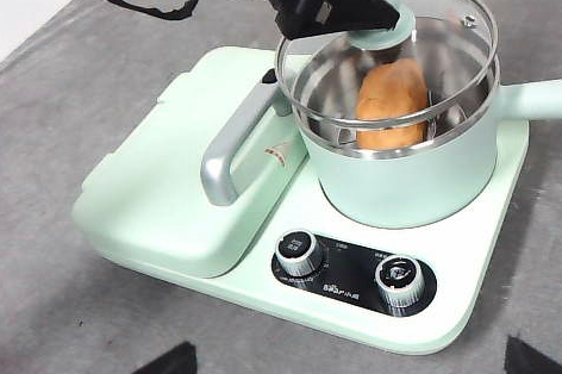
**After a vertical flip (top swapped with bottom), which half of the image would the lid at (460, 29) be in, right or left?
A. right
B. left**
A. right

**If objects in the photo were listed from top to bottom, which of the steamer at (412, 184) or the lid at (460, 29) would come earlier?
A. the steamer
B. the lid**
B. the lid

